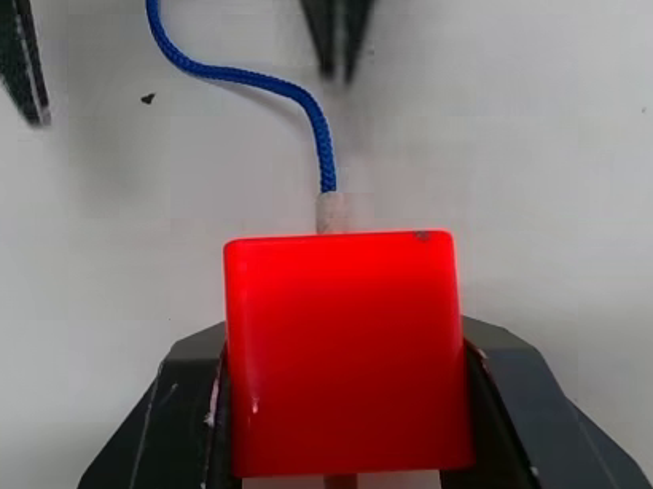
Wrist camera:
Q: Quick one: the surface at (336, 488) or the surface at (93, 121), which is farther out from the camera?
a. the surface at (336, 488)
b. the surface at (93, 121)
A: b.
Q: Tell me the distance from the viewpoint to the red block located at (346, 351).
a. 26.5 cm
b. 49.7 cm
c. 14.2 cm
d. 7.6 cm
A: d.
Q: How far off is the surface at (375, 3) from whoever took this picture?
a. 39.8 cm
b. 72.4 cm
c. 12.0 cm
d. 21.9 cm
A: c.
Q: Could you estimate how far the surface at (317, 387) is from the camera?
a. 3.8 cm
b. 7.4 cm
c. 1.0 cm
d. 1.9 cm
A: b.
